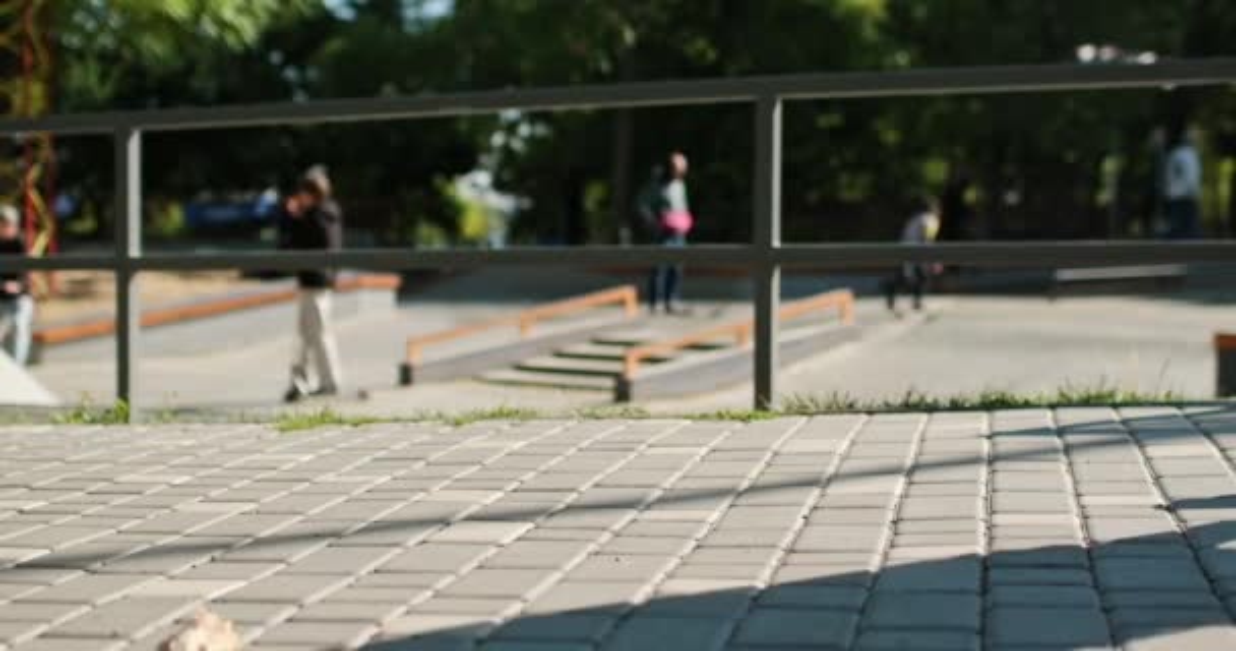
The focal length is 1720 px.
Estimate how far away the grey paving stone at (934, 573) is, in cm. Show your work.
Edges: (880, 573), (979, 573)
True size ≈ 19.7 cm
Apparent size = 979 - 880 = 99 px
Depth = focal length * true size / apparent size = 1720 * 19.7 / 99 = 342.3 cm
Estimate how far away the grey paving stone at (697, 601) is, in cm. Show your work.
Edges: (644, 604), (748, 603)
True size ≈ 20.0 cm
Apparent size = sqrt((748 - 644)^2 + (604 - 603)^2) = 104 px
Depth = focal length * true size / apparent size = 1720 * 20.0 / 104 = 330.8 cm
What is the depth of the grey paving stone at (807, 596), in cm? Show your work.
Edges: (762, 595), (865, 597)
True size ≈ 19.7 cm
Apparent size = sqrt((865 - 762)^2 + (597 - 595)^2) = 103 px
Depth = focal length * true size / apparent size = 1720 * 19.7 / 103 = 329.0 cm
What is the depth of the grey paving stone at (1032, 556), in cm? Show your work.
Edges: (989, 556), (1085, 556)
True size ≈ 20.0 cm
Apparent size = 1085 - 989 = 96 px
Depth = focal length * true size / apparent size = 1720 * 20.0 / 96 = 358.3 cm
